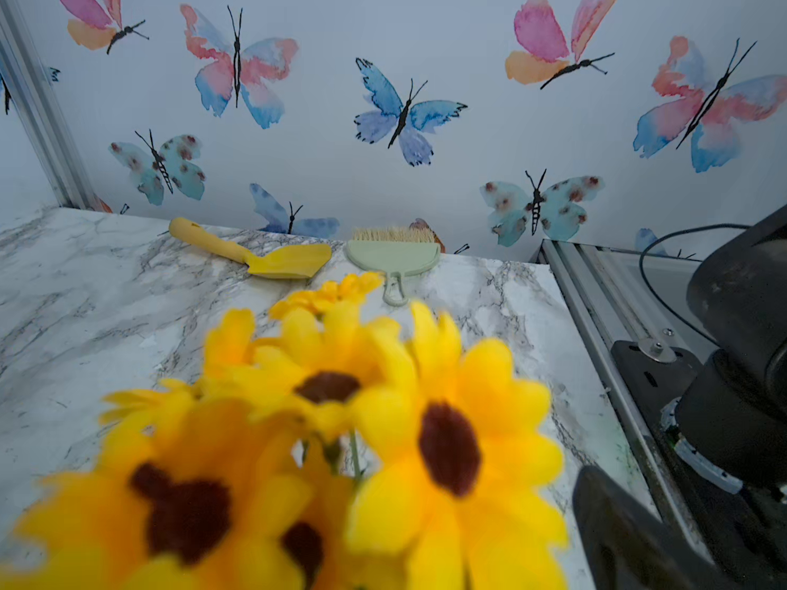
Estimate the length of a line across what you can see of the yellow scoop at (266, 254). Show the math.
True span ≈ 17.3 cm
Opposite edges: (178, 239), (322, 265)
Span in pixels = √((322 - 178)² + (265 - 239)²) = 146 px
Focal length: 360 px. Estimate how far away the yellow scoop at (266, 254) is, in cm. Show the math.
Depth = focal length × true span / span in pixels = 360 × 17.3 / 146 = 42.7 cm
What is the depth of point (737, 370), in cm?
21.0
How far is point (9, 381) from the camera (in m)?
0.265
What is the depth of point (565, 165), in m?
0.465
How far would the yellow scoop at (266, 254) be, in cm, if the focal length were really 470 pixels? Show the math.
Depth = focal length × true span / span in pixels = 470 × 17.3 / 146 = 55.7 cm
